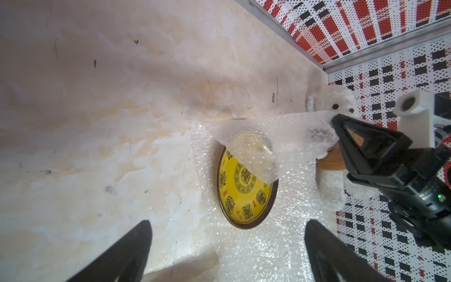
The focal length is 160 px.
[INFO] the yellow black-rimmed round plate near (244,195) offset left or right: Right: 3 cm.
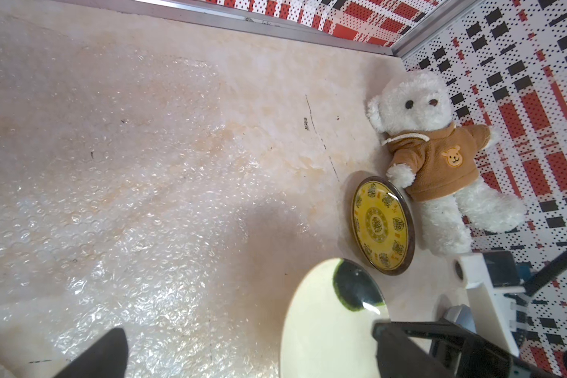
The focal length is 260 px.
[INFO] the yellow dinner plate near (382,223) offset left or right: Right: 22 cm.
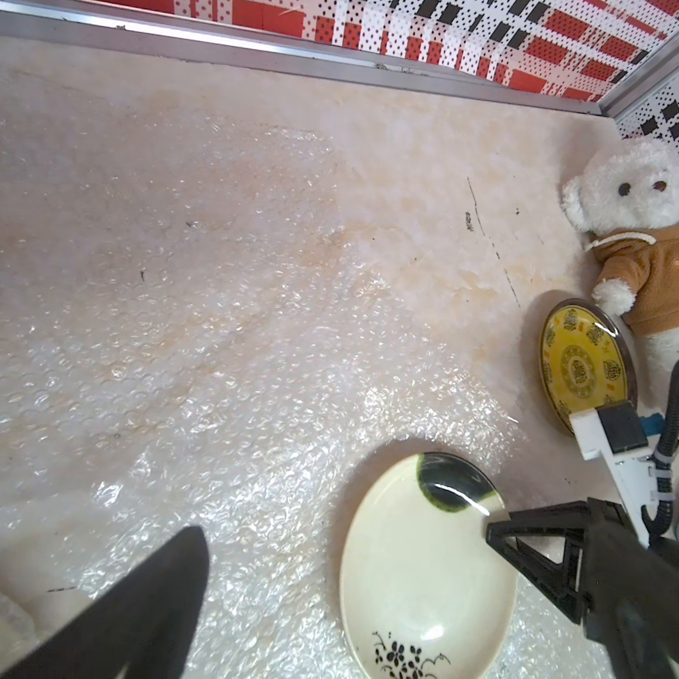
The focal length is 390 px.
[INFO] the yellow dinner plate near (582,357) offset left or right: Right: 21 cm.
